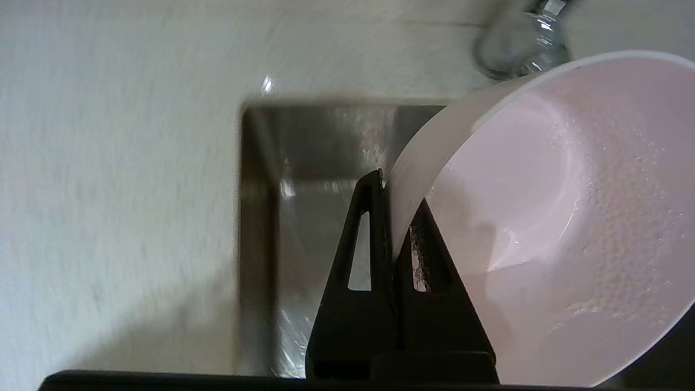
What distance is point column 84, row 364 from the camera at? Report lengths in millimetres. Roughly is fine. 259
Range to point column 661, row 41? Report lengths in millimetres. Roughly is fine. 392
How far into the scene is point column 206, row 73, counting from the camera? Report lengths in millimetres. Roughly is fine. 313
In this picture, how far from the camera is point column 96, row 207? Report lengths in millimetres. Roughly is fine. 282
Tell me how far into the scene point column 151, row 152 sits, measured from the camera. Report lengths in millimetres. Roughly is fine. 295
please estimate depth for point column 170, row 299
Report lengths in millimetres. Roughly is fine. 272
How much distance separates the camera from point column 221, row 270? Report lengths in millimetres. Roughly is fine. 277
